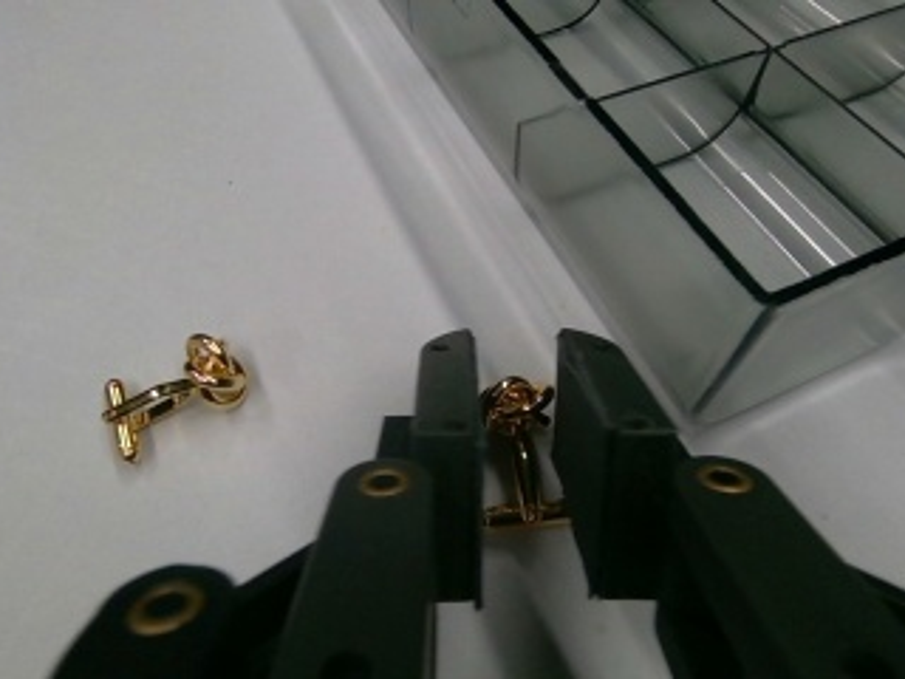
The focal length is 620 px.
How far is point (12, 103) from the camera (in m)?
0.164
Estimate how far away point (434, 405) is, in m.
0.076
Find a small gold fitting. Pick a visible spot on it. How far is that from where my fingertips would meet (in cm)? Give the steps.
Where the fingertips would meet: at (511, 375), depth ≈ 11.2 cm
Small gold fitting: at (216, 374), depth ≈ 10.9 cm
Forward = object depth − fingertip depth = 10.9 − 11.2 = -0.3 cm
Right of the fingertips ≈ -5.3 cm
Down from the fingertips ≈ 0.0 cm
Distance = √(forward² + right² + down²) = √((-0.3)² + (-5.3)² + 0.0²) = 5.3 cm
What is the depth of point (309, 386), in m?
0.118
